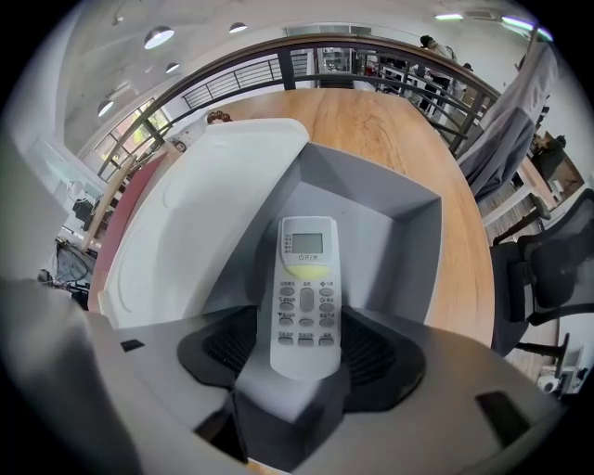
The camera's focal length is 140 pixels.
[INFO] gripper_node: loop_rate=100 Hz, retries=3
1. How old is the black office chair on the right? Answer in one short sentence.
I can't tell the chair's age from the photo.
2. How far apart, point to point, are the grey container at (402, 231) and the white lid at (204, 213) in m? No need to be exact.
0.18
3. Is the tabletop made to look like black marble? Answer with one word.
No
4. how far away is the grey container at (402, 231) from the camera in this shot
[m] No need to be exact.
0.13
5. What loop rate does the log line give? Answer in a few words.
100 Hz
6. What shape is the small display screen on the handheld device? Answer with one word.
Rectangular
